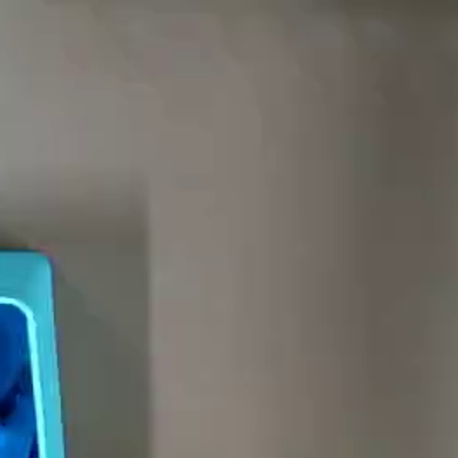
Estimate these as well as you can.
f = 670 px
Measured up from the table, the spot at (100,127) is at 0 millimetres.
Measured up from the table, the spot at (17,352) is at 26 millimetres.
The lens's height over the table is 448 millimetres.
